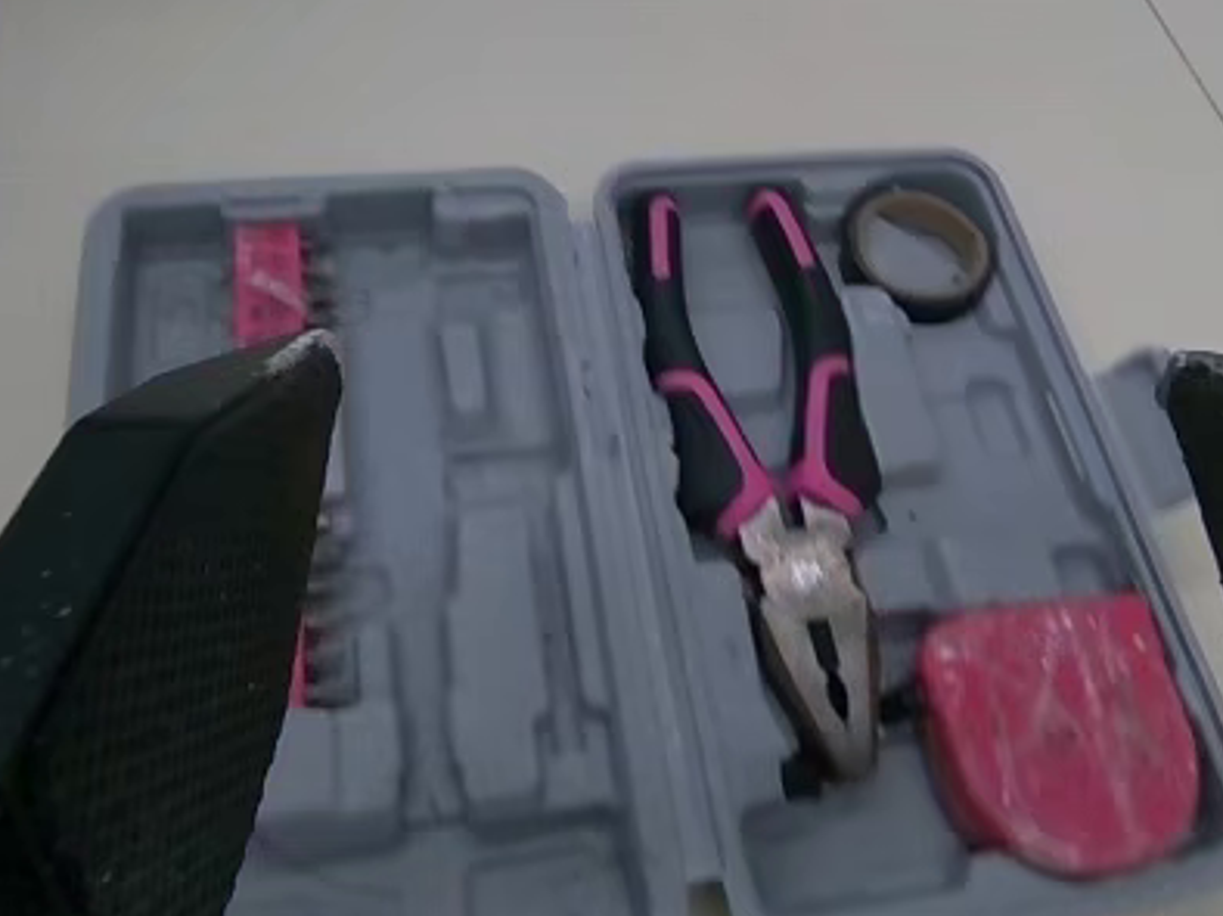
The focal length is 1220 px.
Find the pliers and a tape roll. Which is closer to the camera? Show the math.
Pliers: pixel (786, 526), depth ≈ 28.5 cm
Tape roll: pixel (911, 246), depth ≈ 34.8 cm
Depths: 28.5 < 34.8
Answer: pliers
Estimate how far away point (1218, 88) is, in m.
0.420
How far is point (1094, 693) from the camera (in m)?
0.272
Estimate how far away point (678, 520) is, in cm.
28.3
